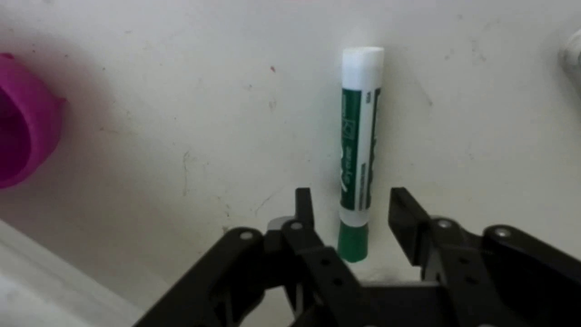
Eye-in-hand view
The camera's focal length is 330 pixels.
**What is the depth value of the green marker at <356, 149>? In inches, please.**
About 6.5 inches.

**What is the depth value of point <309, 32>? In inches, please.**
About 6.0 inches.

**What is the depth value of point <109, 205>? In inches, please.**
About 7.4 inches.

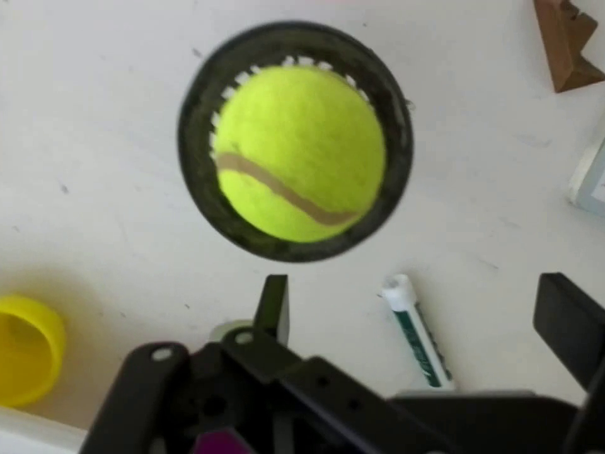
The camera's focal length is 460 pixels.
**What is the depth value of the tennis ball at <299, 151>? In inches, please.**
About 5.8 inches.

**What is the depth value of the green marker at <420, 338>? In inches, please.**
About 12.1 inches.

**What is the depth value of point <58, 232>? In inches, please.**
About 10.8 inches.

